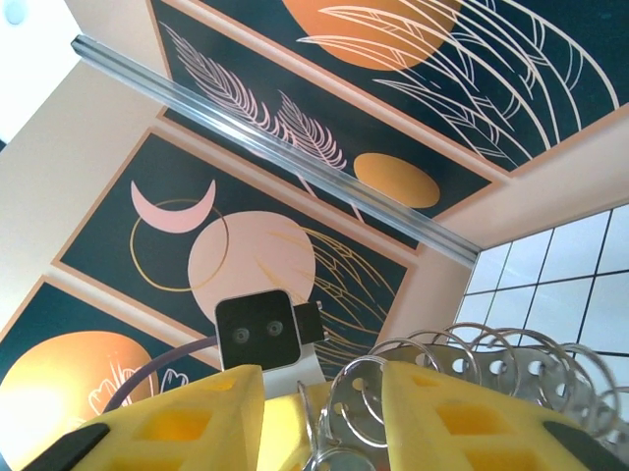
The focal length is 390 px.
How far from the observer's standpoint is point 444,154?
0.609 metres

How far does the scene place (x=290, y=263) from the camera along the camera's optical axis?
78.9 cm

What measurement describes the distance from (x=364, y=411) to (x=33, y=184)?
2.750 ft

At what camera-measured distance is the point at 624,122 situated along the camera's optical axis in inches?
16.39

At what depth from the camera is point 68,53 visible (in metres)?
0.805

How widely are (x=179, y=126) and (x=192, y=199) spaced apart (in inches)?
6.40

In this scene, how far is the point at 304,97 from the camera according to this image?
2.110ft

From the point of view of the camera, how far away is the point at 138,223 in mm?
752

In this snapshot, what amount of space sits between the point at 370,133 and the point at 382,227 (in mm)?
247

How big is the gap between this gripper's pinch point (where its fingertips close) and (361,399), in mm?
27

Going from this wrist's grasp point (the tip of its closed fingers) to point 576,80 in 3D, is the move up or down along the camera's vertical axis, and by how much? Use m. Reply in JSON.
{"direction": "up", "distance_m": 0.200}

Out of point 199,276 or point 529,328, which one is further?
point 199,276

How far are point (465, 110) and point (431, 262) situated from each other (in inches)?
15.71

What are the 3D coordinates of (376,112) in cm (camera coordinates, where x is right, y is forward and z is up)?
(9.6, 59.4, 19.5)

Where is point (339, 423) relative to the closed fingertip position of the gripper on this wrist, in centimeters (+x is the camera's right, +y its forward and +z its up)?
(0.5, 1.8, -1.9)

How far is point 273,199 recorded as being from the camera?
81.1 centimetres

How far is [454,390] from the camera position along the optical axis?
0.074m

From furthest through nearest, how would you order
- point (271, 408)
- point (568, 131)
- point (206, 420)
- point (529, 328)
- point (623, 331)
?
point (529, 328) → point (568, 131) → point (623, 331) → point (271, 408) → point (206, 420)

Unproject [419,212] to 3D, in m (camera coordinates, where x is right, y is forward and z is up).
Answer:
(0.222, 0.821, 0.057)

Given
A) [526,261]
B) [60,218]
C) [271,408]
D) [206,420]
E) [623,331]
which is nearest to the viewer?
[206,420]

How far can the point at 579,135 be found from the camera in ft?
1.507

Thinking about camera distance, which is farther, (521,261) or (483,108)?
(521,261)

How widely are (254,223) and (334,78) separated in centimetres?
34.0

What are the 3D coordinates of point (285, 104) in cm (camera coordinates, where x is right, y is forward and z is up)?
(-5.1, 68.6, 23.9)

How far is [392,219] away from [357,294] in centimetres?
17.9

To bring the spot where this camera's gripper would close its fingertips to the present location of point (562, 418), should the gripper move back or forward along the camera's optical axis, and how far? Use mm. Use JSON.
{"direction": "back", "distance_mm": 29}

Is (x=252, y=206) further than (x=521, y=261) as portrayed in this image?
Yes
